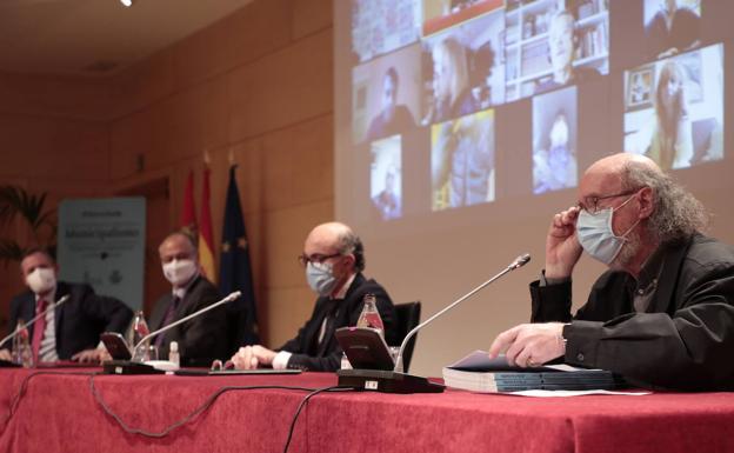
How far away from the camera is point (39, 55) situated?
8.55 metres

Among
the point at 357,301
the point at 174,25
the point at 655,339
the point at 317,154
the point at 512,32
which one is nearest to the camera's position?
the point at 655,339

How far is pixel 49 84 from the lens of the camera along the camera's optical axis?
9156 millimetres

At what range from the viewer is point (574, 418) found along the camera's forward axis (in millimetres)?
1388

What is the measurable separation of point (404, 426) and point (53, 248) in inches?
284

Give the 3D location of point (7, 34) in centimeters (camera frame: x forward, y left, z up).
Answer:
(789, 275, 147)

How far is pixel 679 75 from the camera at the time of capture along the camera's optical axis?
384 centimetres

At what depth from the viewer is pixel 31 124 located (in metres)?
9.06

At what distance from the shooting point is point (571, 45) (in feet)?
14.2

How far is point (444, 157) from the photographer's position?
5039 mm

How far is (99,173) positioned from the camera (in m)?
9.37

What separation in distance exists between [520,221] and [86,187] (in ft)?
18.7

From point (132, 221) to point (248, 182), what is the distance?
117 cm

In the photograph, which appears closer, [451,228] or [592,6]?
[592,6]

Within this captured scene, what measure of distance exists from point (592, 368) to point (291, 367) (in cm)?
153

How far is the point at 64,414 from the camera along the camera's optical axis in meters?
2.99

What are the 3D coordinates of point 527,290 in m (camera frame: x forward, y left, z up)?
(4.62, -0.72, -0.28)

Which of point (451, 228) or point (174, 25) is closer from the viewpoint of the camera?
point (451, 228)

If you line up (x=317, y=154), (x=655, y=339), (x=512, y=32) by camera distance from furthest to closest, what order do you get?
1. (x=317, y=154)
2. (x=512, y=32)
3. (x=655, y=339)

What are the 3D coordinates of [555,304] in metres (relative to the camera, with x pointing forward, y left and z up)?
(2.83, -0.52, -0.21)

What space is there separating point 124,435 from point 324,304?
1583mm

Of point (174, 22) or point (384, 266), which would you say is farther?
point (174, 22)

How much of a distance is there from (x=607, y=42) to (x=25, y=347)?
2.69 meters
